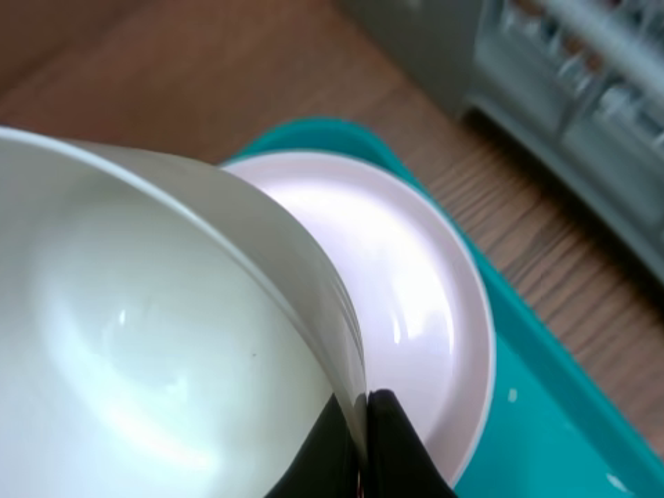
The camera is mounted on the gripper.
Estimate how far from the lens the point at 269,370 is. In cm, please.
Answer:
12.6 cm
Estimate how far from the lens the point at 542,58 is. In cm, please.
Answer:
16.7 cm
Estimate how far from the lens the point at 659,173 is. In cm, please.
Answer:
15.1 cm
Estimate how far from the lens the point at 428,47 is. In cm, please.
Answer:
21.8 cm
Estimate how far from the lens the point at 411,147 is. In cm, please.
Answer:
24.5 cm
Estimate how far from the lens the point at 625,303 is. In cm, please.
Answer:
20.5 cm
